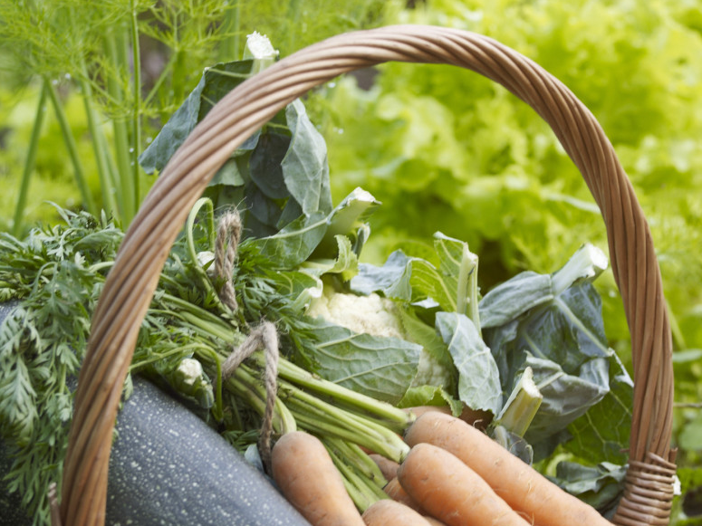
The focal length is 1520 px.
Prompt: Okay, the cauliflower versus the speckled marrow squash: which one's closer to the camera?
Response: Looks like the speckled marrow squash.

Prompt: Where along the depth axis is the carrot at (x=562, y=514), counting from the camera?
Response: Maybe 76.3 cm.

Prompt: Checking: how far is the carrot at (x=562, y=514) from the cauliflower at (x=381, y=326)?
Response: Straight line: 13.6 cm.

